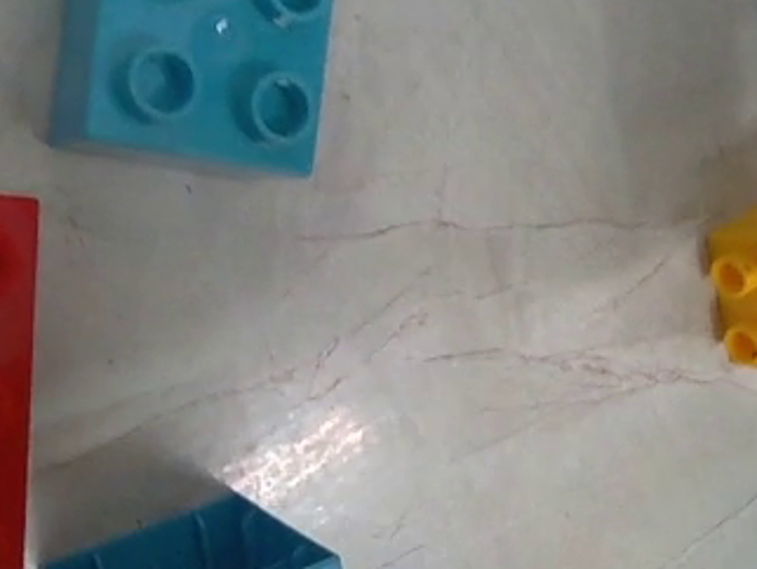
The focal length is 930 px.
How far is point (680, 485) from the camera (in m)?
0.203
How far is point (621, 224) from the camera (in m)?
0.186
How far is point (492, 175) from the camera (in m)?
0.167
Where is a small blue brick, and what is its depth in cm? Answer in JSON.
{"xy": [196, 10], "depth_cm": 11.5}
